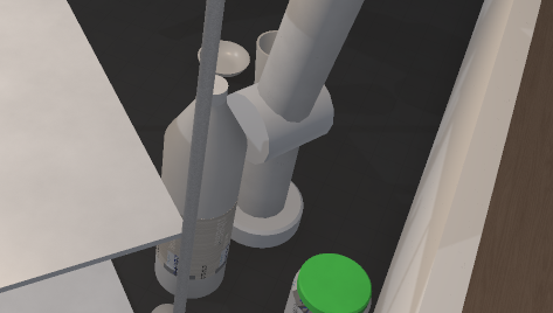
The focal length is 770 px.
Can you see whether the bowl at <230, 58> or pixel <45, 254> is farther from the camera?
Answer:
the bowl at <230, 58>
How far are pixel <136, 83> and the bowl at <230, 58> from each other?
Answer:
167 mm
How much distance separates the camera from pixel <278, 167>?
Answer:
936 mm
